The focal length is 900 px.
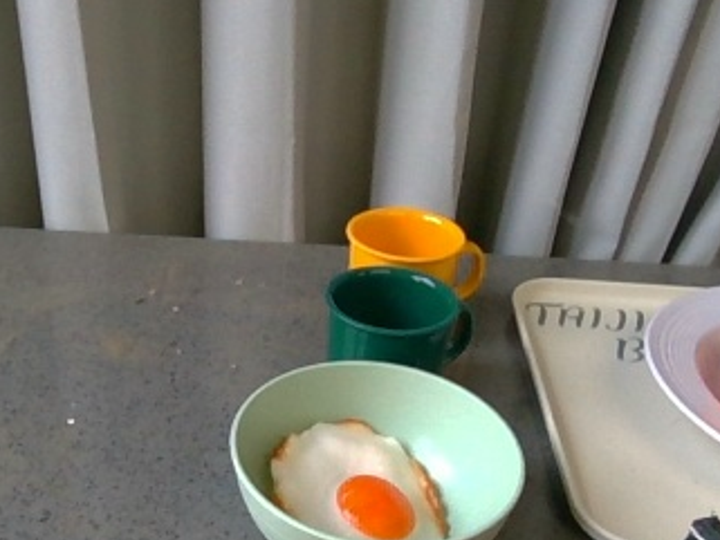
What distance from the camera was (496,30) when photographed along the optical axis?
650mm

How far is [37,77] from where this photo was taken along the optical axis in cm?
62.4

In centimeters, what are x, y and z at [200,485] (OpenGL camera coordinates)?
(-8.0, -10.9, -43.9)

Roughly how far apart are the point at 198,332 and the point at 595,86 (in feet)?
1.082

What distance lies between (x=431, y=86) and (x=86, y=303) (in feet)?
0.916

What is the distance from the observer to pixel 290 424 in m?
0.435

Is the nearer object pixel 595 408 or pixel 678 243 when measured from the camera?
pixel 595 408

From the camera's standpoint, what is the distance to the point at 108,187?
0.669m

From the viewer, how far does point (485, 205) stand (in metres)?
0.729

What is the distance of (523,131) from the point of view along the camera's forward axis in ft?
2.223

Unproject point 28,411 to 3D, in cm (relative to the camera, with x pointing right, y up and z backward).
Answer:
(-18.6, -7.9, -47.9)

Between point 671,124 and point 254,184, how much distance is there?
0.295 meters

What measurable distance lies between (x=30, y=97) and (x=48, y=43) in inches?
2.03

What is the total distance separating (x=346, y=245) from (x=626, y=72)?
0.238 meters

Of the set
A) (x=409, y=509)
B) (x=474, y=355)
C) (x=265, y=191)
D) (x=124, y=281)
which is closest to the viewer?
(x=409, y=509)

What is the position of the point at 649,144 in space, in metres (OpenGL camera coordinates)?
(0.198, 0.086, -0.669)

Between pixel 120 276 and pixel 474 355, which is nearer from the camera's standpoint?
pixel 474 355

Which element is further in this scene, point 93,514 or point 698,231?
point 698,231

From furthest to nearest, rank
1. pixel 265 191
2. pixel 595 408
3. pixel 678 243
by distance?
pixel 678 243, pixel 265 191, pixel 595 408

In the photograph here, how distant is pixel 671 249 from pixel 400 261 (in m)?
0.280

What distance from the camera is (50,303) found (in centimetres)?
59.0

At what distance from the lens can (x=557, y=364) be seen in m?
0.576

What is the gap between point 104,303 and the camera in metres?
0.596
